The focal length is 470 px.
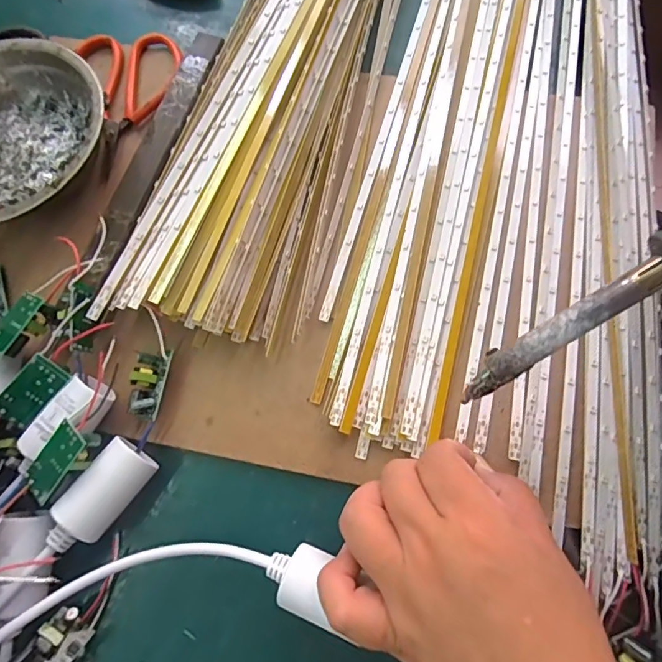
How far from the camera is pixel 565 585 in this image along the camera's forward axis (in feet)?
0.624

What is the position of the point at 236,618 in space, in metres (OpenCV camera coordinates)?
(-0.046, 0.143, 0.256)

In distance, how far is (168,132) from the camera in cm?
29.7

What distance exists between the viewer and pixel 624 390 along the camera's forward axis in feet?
0.807

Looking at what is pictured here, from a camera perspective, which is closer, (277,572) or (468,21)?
(277,572)

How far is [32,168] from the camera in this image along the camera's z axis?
0.304 meters

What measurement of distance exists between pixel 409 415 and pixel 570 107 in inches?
8.90

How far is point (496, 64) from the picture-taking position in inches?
11.51

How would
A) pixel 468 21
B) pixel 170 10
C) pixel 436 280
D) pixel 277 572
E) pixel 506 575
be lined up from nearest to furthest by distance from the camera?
pixel 506 575, pixel 277 572, pixel 436 280, pixel 468 21, pixel 170 10

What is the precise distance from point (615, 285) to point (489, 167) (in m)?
0.134

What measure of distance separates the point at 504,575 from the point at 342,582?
68 mm

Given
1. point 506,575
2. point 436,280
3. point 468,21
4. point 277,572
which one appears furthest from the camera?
point 468,21

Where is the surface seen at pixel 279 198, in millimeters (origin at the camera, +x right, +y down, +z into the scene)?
(-31, -82, 282)

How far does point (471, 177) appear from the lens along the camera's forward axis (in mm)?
278

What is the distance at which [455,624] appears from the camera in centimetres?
18.6

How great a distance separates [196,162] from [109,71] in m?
0.121

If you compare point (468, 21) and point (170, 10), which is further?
point (170, 10)

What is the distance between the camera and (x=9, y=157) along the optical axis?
30.3cm

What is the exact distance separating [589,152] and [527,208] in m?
0.055

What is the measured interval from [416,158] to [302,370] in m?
0.148

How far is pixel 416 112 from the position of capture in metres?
0.289

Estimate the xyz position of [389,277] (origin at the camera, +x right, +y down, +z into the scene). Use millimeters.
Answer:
(35, -32, 270)

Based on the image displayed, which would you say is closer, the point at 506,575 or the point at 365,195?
the point at 506,575
